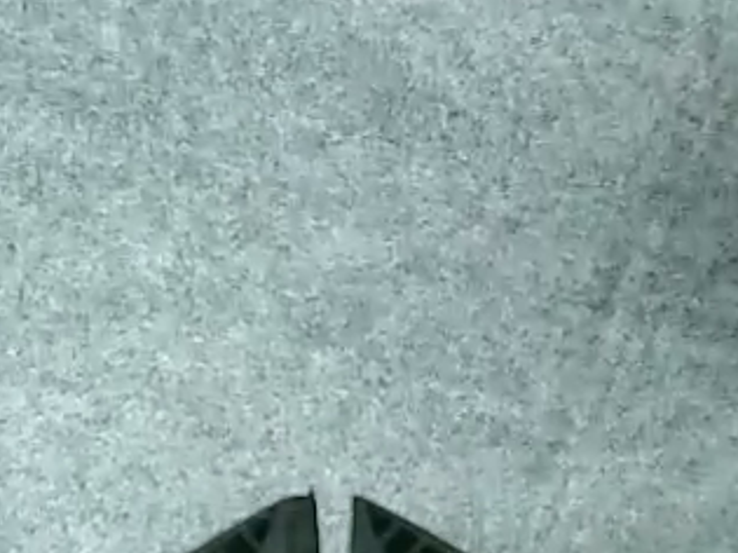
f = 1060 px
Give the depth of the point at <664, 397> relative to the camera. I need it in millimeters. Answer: 253 millimeters
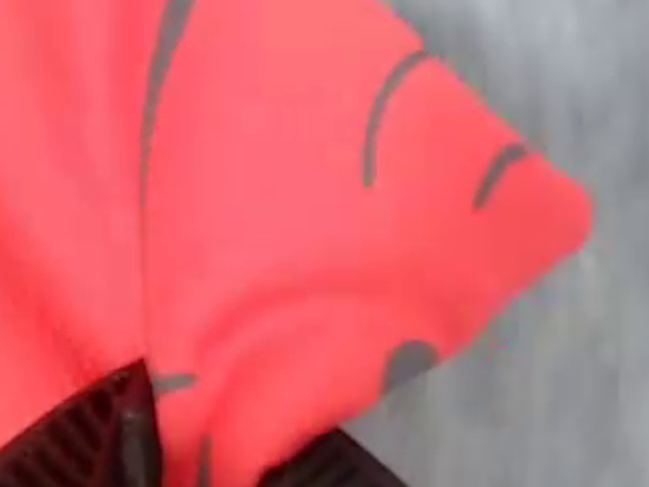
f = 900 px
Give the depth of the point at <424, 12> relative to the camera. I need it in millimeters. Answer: 151 millimeters
